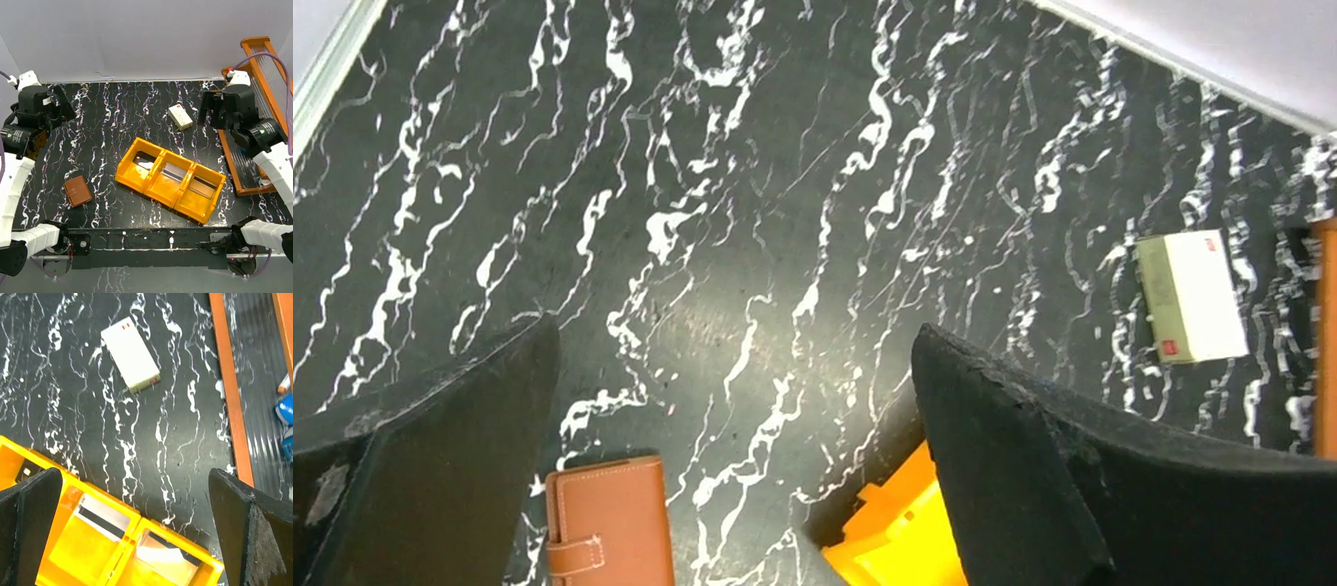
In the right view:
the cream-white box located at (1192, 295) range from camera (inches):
19.9
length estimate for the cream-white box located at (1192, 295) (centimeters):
11.0
